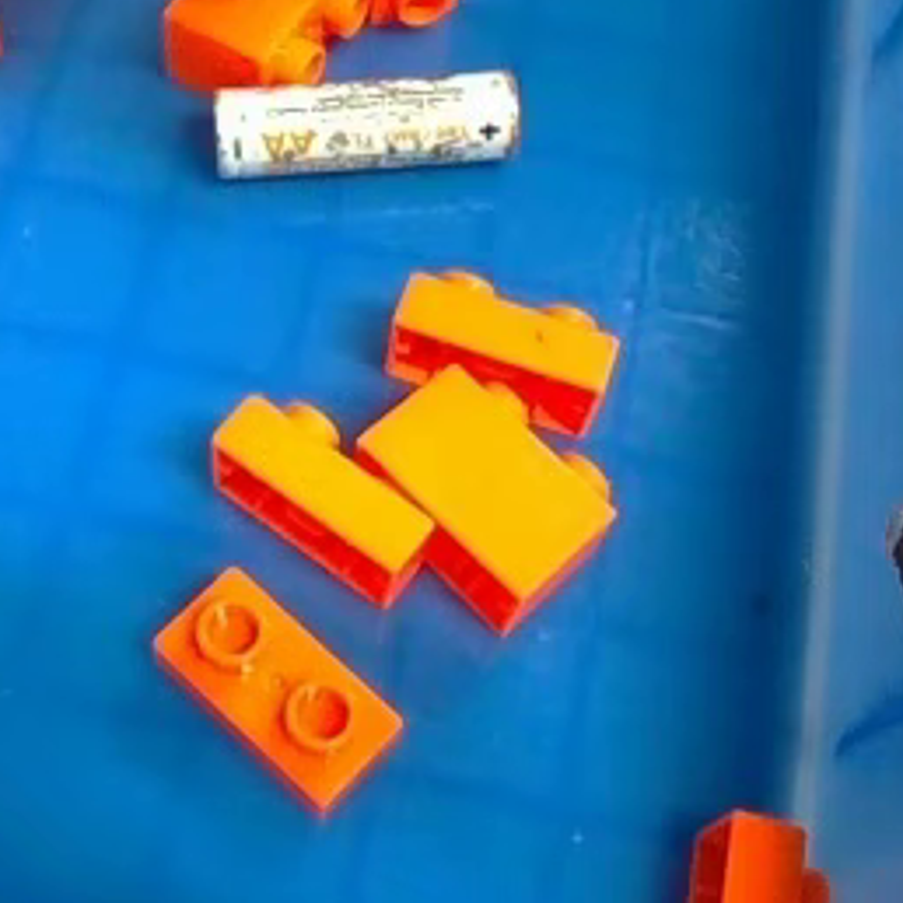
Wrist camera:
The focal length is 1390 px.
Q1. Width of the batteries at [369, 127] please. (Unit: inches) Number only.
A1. 0.5

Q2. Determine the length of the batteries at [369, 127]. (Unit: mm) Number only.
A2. 45

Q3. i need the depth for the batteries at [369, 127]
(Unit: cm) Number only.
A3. 20.4

